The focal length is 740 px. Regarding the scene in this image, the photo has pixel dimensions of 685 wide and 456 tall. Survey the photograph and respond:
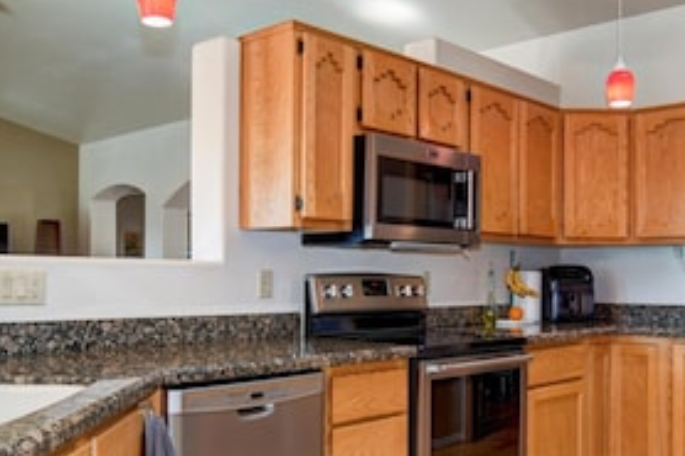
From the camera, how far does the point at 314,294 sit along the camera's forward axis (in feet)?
10.0

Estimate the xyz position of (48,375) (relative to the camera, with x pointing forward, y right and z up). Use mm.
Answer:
(1827, -727, -368)

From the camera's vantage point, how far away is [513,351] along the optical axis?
2999mm

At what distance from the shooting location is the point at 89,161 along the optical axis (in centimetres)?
904

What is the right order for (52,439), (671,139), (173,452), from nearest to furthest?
1. (52,439)
2. (173,452)
3. (671,139)

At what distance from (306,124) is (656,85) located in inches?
99.5

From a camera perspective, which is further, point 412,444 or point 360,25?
point 360,25

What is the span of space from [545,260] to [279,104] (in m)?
2.38

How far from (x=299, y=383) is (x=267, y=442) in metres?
0.20

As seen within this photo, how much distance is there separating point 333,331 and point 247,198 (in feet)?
2.20

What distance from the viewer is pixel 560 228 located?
4.11 m

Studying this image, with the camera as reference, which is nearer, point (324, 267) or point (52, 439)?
point (52, 439)

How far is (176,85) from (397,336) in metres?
4.61

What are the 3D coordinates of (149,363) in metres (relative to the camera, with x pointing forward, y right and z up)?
(2.09, -0.55, -0.39)

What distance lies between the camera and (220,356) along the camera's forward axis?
2.27 meters

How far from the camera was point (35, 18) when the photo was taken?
5.53 metres

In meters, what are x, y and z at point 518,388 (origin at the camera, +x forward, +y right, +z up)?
(3.05, 0.74, -0.67)

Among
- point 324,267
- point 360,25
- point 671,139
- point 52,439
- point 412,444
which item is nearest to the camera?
point 52,439

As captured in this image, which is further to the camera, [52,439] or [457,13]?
[457,13]

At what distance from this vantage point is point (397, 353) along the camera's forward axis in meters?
2.56

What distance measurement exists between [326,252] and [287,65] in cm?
87

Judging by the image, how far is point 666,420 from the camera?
3552 millimetres

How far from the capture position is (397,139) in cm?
304
